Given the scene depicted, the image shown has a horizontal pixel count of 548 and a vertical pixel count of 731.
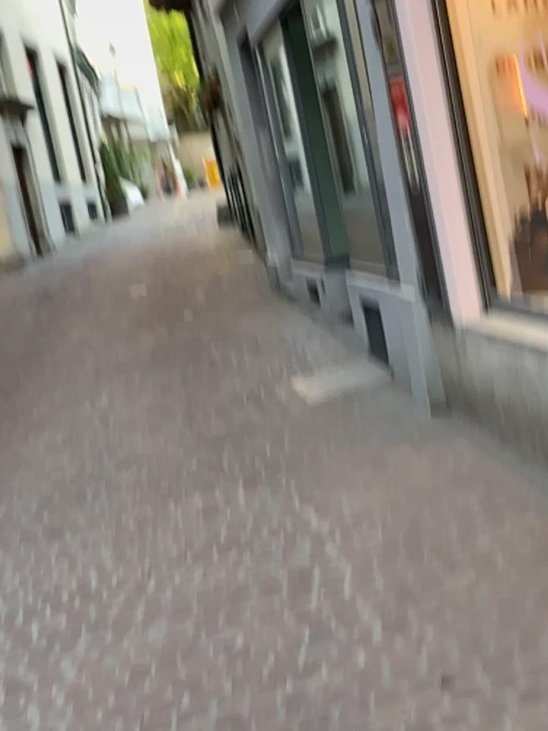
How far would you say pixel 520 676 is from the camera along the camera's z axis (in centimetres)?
314

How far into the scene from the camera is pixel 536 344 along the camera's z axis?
14.7ft

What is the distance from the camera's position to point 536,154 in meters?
4.53

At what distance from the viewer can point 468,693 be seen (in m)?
3.12

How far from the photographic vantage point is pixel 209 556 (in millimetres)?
4751

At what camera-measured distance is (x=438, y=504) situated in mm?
4641

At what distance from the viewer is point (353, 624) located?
3.75 meters
